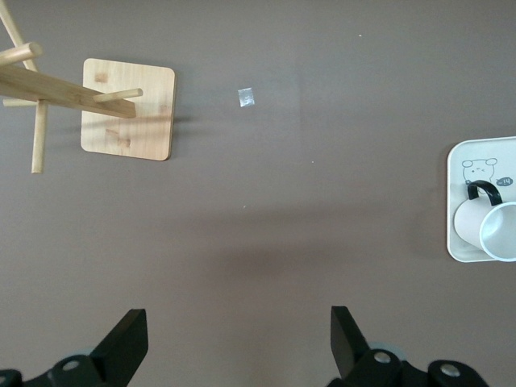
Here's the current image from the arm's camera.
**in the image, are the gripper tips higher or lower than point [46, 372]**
In the image, the gripper tips appear higher than point [46, 372].

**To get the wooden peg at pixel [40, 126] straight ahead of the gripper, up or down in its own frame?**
Shift up.

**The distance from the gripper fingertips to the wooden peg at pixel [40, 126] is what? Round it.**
Distance is 31 cm.

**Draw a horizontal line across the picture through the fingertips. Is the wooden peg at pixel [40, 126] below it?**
No.

